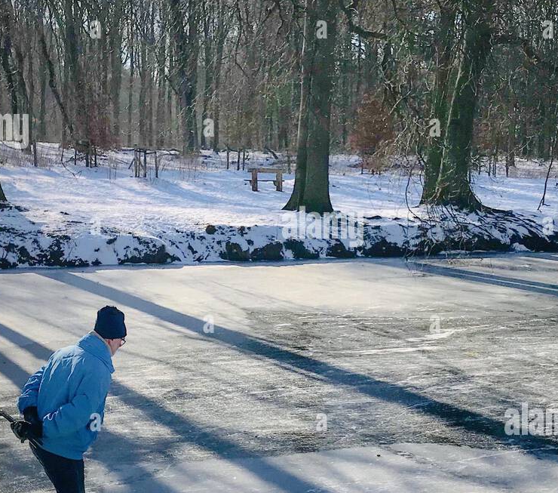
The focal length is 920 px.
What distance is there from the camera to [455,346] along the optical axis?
37.3 ft

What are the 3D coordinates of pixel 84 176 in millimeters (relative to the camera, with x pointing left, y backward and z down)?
(6988, -33545, -2525)

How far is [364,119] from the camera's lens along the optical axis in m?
42.5

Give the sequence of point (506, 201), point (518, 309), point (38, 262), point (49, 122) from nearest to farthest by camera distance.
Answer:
point (518, 309) → point (38, 262) → point (506, 201) → point (49, 122)

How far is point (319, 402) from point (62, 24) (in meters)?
11.6

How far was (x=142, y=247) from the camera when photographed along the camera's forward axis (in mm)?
18387

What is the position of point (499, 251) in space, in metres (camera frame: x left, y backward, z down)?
(-5.16, -21.28, 0.12)

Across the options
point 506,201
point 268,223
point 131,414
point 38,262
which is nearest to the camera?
point 131,414

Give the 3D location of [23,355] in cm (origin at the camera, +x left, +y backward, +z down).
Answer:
(289, -1054, 123)

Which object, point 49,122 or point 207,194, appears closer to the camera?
point 207,194

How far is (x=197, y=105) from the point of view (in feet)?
51.8

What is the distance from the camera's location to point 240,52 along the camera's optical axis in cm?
1696

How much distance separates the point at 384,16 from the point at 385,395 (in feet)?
22.6

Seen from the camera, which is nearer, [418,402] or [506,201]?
[418,402]

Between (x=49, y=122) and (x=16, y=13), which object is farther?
(x=49, y=122)

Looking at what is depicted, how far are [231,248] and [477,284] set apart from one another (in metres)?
5.35

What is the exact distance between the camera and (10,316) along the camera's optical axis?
1273 cm

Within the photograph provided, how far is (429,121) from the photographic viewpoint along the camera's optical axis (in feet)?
32.6

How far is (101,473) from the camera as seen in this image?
6840 mm

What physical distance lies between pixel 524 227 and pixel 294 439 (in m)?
15.4

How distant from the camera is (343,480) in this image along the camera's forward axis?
6.68 metres

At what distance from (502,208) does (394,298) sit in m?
11.2

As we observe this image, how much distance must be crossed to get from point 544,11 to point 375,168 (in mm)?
27834
